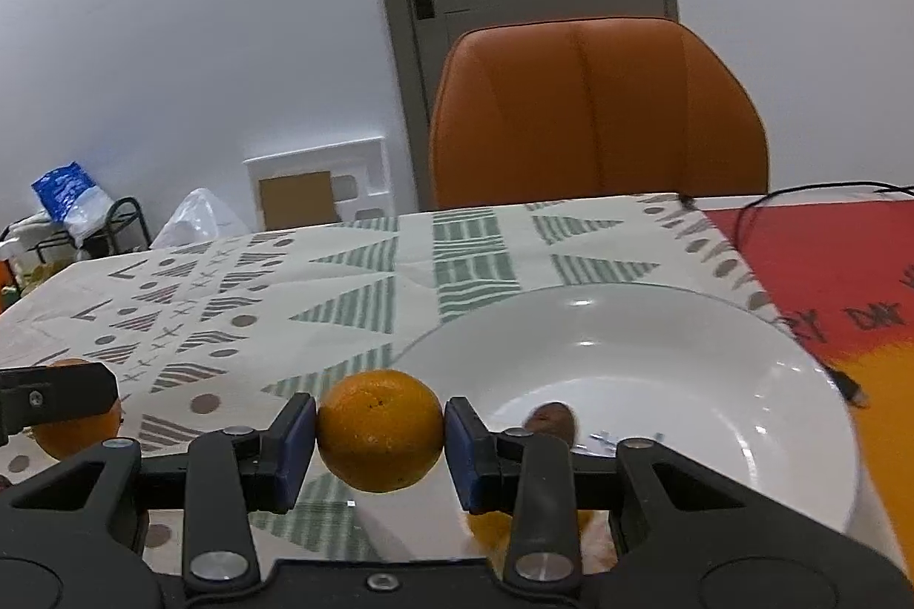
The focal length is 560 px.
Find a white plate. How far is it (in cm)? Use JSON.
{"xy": [641, 358], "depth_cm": 25.5}
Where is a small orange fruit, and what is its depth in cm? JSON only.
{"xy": [381, 428], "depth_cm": 12.7}
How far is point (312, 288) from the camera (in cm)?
41.8
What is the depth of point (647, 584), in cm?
4.9
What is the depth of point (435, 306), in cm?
36.2
